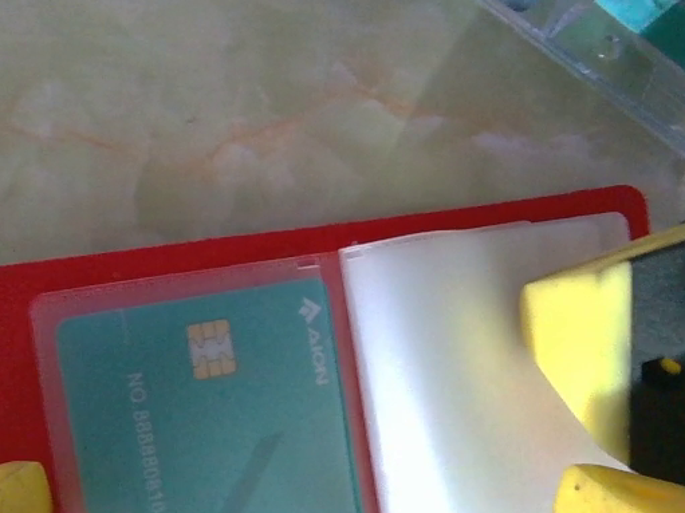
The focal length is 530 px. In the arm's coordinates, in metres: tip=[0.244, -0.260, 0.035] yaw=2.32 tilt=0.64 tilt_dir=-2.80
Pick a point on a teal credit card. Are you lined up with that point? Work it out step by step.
Teal credit card: at (209, 434)
Going straight down, the gripper lands at: (284, 445)
Offset right in the image ~ -0.015 m
Offset up in the image ~ 0.003 m
Image right, in the arm's axes = (cos(yaw), sin(yaw)) = (cos(2.32), sin(2.32)) = (-0.681, 0.732)
Image up, in the arm's axes = (-sin(yaw), cos(yaw)) = (-0.732, -0.681)
Move = offset right * image right + offset up * image up = -0.015 * (-0.681, 0.732) + 0.003 * (-0.732, -0.681) = (0.008, -0.013) m
Target = tip + move = (0.244, -0.260) + (0.008, -0.013) = (0.252, -0.273) m
Distance to move = sqrt(0.008**2 + (-0.013)**2) = 0.015 m
Lined up (within 0.02 m)? 0.015 < 0.02, so yes
